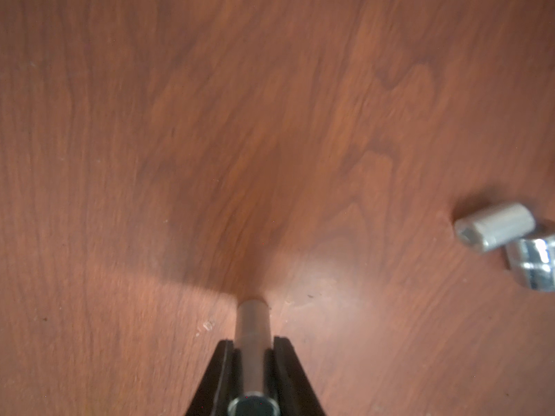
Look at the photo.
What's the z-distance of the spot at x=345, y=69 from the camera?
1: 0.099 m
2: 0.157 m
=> 1
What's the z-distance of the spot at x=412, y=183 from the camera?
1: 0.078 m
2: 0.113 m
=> 2
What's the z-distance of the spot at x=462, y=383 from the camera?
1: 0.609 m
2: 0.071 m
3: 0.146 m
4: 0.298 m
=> 3
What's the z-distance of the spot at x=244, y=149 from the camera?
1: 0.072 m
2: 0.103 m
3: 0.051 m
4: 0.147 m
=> 2
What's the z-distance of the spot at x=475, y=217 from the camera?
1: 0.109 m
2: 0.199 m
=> 1
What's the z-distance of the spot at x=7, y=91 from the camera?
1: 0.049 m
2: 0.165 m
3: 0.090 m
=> 3
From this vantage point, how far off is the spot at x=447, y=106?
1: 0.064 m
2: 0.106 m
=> 2
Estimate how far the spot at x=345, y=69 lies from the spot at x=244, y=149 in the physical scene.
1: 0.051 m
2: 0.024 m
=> 1
